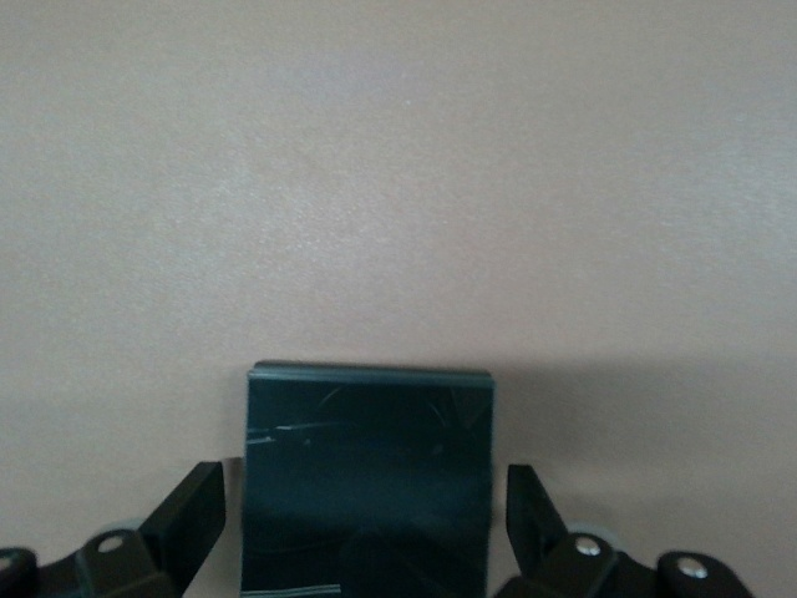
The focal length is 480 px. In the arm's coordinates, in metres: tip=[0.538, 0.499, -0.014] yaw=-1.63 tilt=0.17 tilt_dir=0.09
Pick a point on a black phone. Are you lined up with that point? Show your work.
Black phone: pixel (369, 460)
Spot straight below the gripper: (369, 476)
Offset right in the image ≈ 0.002 m
Offset up in the image ≈ 0.012 m
Image right, in the arm's axes = (cos(yaw), sin(yaw)) = (cos(-1.63), sin(-1.63)) = (-0.059, -0.998)
Image up, in the arm's axes = (-sin(yaw), cos(yaw)) = (0.998, -0.059)
Move = offset right × image right + offset up × image up = 0.002 × (-0.059, -0.998) + 0.012 × (0.998, -0.059) = (0.012, -0.003) m
Goal = tip + move = (0.538, 0.499) + (0.012, -0.003) = (0.550, 0.496) m
Distance to move = √(0.012² + (-0.003)²) = 0.012 m
Lined up (within 0.02 m)? 0.012 < 0.02, so yes
